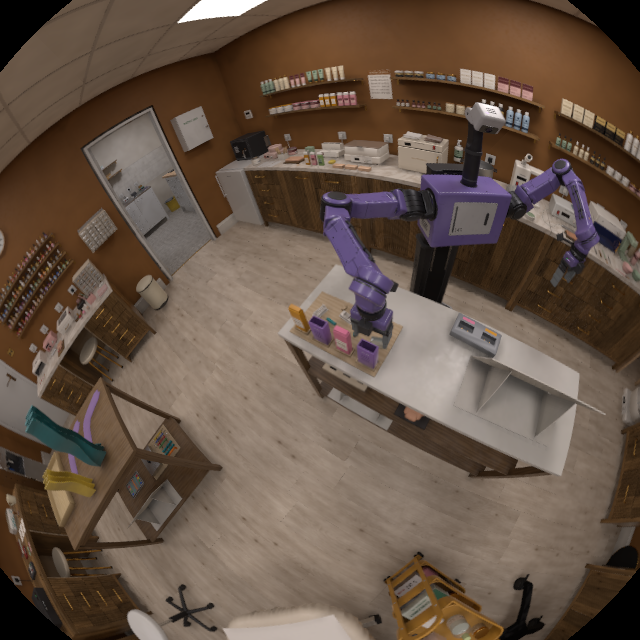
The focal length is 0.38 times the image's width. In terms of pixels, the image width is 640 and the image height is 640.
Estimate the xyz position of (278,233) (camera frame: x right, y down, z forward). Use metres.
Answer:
(-0.504, -1.050, 2.806)

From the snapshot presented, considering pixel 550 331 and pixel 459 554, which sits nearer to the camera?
pixel 459 554

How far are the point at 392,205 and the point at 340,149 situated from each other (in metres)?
1.676

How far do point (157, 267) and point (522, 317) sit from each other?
3.905 meters

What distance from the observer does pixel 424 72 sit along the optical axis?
1.030 m

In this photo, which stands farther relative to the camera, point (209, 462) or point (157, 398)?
point (157, 398)

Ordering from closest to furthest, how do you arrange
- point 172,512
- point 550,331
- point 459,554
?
point 459,554
point 172,512
point 550,331

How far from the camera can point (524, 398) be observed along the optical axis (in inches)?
23.26

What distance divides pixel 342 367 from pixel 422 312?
0.369 metres

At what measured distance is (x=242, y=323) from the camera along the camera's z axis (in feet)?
6.864

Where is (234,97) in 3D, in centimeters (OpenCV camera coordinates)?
(-107.5, -279.7, 201.9)

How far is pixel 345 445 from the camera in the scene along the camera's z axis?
4.543 ft

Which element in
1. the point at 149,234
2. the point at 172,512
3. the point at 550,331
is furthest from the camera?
the point at 149,234

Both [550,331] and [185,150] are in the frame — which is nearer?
[550,331]

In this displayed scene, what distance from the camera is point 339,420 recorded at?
1.486 meters

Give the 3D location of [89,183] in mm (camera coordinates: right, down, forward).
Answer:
(-2279, -1350, 1352)

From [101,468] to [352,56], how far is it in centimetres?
325.1

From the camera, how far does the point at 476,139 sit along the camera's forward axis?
51.8 centimetres

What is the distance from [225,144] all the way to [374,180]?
2.205 metres

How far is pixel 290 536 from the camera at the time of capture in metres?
1.077

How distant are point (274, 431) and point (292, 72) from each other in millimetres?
3198

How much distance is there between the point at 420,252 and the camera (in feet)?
3.714

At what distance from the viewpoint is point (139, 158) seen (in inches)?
128.46
